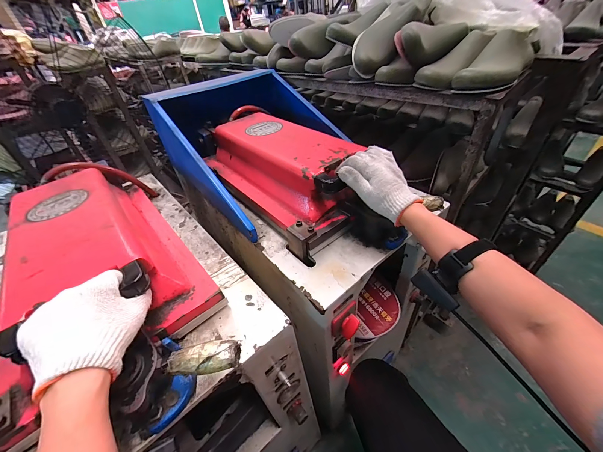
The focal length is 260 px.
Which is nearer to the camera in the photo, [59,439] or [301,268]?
[59,439]

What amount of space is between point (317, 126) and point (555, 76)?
0.63 metres

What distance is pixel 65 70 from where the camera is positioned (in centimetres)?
137.6

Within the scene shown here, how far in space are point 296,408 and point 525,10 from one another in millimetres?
1061

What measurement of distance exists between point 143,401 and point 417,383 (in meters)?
1.18

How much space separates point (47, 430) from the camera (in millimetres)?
219

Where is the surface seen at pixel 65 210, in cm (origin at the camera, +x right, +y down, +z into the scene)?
(-42.6, -2.7, 46.5)

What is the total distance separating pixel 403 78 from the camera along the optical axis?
1.948ft

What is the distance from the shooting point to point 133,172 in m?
1.80

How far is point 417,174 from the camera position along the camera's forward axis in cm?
70.1

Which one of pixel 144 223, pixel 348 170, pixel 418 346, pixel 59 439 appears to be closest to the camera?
pixel 59 439

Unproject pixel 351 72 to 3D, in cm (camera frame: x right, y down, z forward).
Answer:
(13.0, -40.2, 67.2)

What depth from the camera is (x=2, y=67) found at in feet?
3.46

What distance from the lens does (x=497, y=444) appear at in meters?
0.96

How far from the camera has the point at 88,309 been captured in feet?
0.88

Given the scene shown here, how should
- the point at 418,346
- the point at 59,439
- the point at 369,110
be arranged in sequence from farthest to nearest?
the point at 418,346, the point at 369,110, the point at 59,439

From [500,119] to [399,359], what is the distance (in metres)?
1.01

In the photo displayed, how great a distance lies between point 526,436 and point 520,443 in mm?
33

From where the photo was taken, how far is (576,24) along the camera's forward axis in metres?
0.80

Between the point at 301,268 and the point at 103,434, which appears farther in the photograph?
the point at 301,268

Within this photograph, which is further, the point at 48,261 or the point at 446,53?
the point at 446,53

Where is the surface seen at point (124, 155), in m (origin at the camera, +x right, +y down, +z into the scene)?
(-1.190, -0.473, 1.735)

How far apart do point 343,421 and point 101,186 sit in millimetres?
1023
